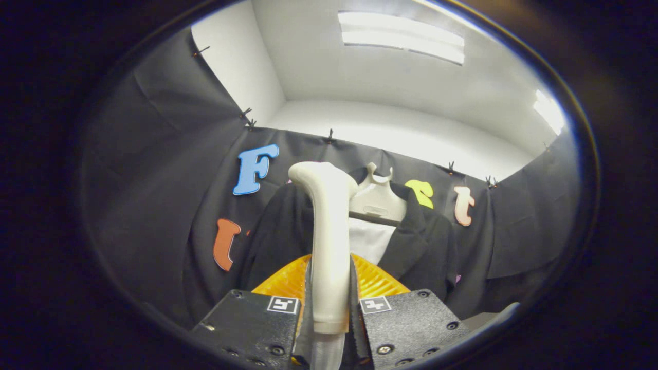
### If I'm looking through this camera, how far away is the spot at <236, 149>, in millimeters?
That's 871 mm.

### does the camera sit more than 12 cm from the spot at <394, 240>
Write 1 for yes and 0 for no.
1

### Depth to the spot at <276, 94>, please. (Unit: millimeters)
I'd say 1850 mm.

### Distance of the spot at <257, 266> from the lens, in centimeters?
Approximately 20.7 cm.

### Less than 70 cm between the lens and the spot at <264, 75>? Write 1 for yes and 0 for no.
0

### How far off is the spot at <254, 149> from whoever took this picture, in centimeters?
I'd say 91.9 cm.

